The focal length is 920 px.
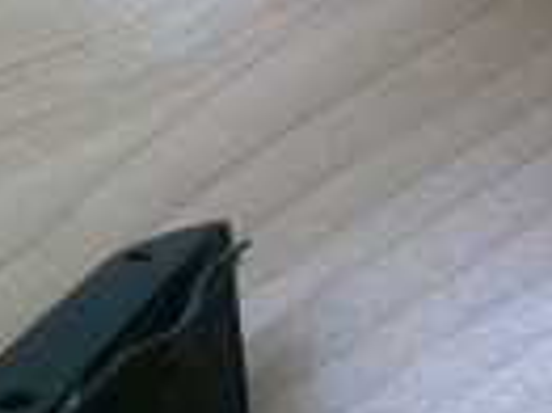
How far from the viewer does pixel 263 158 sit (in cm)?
12.2

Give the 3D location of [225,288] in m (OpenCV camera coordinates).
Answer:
(-0.004, 0.008, 0.089)

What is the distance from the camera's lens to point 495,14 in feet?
0.413

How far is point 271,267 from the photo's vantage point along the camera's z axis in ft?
0.374

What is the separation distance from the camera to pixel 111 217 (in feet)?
0.403

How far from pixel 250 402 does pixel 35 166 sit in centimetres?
4.5

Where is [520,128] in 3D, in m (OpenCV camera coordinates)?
(0.031, -0.010, 0.116)

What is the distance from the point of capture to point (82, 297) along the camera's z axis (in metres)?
0.083

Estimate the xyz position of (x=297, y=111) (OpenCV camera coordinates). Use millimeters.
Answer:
(3, -12, 125)

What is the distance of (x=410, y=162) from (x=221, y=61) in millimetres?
31

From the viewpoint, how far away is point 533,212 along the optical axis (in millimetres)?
109

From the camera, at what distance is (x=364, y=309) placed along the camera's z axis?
0.108m

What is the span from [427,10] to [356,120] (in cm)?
2.0

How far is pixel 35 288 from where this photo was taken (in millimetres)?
120

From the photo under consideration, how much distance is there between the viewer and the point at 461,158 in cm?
11.6
